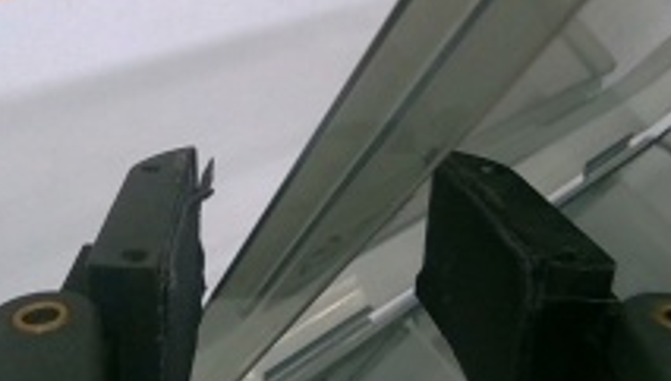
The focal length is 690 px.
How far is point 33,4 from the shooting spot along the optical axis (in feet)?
0.754

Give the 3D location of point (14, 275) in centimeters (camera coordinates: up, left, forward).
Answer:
(-2.2, 8.2, 16.6)

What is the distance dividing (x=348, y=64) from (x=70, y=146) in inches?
4.68

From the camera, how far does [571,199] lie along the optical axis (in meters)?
0.217

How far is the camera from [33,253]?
0.172 metres

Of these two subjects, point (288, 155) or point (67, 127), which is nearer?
point (67, 127)

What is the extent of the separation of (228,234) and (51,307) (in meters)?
0.132

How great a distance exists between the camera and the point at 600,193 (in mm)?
219

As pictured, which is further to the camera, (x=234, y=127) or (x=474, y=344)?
(x=234, y=127)

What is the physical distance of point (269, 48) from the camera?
262 mm

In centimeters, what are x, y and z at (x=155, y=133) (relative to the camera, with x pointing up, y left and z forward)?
(1.8, 5.8, 21.5)

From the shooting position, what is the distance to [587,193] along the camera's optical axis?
219 mm

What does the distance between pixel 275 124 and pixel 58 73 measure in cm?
7.5

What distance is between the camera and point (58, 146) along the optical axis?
7.72 inches

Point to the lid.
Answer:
(458, 105)

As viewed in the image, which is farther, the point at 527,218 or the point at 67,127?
the point at 67,127

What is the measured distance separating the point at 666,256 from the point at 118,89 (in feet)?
0.568

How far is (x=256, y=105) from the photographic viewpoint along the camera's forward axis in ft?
0.784
